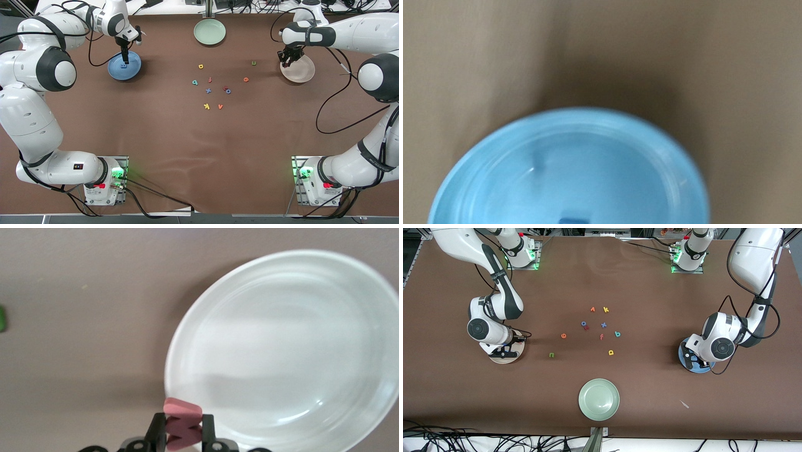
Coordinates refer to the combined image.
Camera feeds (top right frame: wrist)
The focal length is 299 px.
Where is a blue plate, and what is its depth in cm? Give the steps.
Pixel: (616, 169)
Edges: (430, 211), (709, 211)
Apparent span = 709 - 430 = 279 px
Actual span: about 19.0 cm
Depth = focal length * actual span / apparent span = 299 * 19.0 / 279 = 20.4 cm
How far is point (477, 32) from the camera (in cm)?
18.1
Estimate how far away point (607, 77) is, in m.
0.203
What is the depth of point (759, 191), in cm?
25.5
